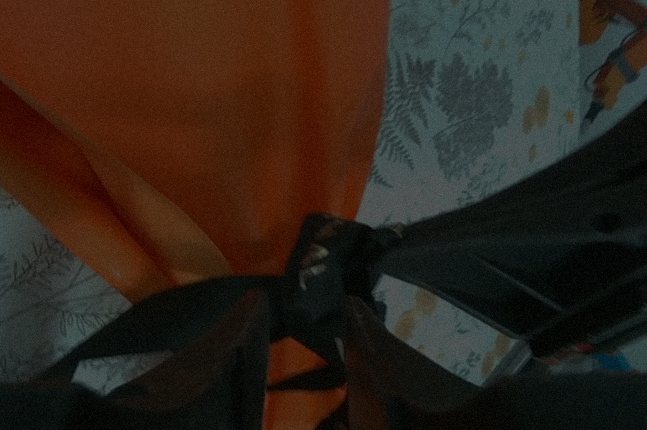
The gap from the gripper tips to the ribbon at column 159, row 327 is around 6.1 centimetres.
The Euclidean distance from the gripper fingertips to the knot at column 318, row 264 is 2.5 centimetres.
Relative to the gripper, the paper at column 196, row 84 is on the left.
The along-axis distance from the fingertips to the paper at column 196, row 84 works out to 8.9 centimetres.
